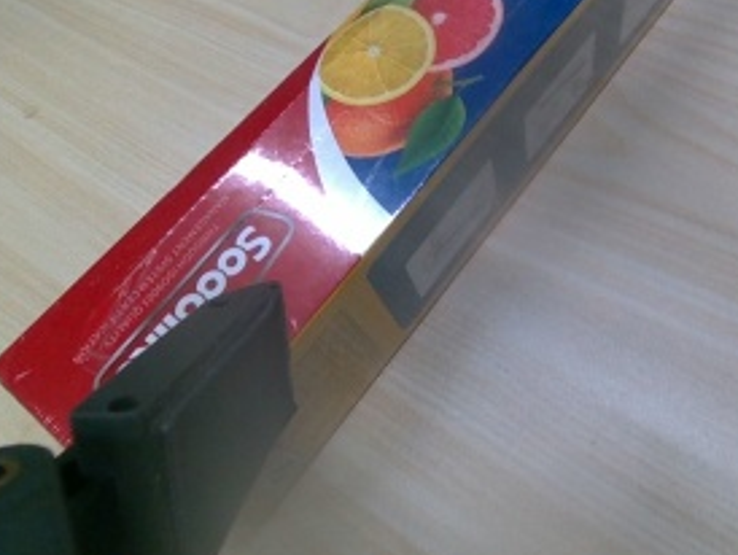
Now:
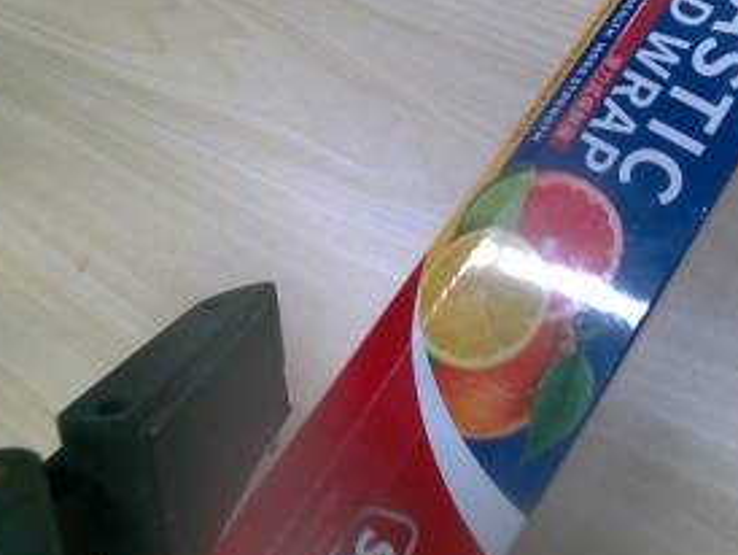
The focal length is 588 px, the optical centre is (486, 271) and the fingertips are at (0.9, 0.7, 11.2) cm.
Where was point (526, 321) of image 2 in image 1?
[412, 71]
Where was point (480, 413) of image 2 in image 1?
[362, 138]
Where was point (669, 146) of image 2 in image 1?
out of view
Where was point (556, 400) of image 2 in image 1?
[430, 129]
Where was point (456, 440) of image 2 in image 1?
[338, 157]
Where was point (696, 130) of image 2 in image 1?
out of view
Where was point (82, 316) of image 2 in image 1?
[24, 154]
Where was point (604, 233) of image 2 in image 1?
[487, 10]
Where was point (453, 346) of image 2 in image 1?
[345, 88]
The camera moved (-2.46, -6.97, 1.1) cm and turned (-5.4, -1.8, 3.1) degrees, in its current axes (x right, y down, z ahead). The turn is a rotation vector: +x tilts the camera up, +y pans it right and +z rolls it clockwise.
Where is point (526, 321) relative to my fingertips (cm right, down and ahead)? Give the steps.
Same point in image 1: (412, 71)
Lens distortion: small
Without the rotation = (412, 71) rotated by (5.4, 1.8, -3.1) degrees = (416, 12)
Shift in y = 12 - 321 = -309 px
Pixels from centre = 12 - 271 = -259 px
Depth = (focal length * move down - pixels from centre * move ahead) / shift = (588 * (-6.97) - (-259) * 1.1) / (-309) = (-4098.36 - (-284.9)) / (-309) = -3813.46 / (-309) = 12.3 cm
Right of the camera = (x - centre x) * depth / focal length = (526 - 486) * 12.3 / 588 = 0.8 cm
Down from the camera = (y - centre y) * depth / focal length = (321 - 271) * 12.3 / 588 = 1.0 cm
From the fingertips = (right, down, depth) - fingertips = (0.8, 1.0, 12.3) - (0.9, 0.7, 11.2) = (-0.1, 0.3, 1.1) cm
Between the fingers? maybe
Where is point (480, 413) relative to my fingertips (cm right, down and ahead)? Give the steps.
Same point in image 1: (362, 138)
Lens distortion: small
Without the rotation = (362, 138) rotated by (5.4, 1.8, -3.1) degrees = (370, 86)
Shift in y = 86 - 413 = -327 px
Pixels from centre = 86 - 271 = -185 px
Depth = (focal length * move down - pixels from centre * move ahead) / shift = (588 * (-6.97) - (-185) * 1.1) / (-327) = (-4098.36 - (-203.5)) / (-327) = -3894.86 / (-327) = 11.9 cm
Right of the camera = (x - centre x) * depth / focal length = (480 - 486) * 11.9 / 588 = -0.1 cm
Down from the camera = (y - centre y) * depth / focal length = (413 - 271) * 11.9 / 588 = 2.9 cm
From the fingertips = (right, down, depth) - fingertips = (-0.1, 2.9, 11.9) - (0.9, 0.7, 11.2) = (-1.0, 2.2, 0.7) cm
Between the fingers? no
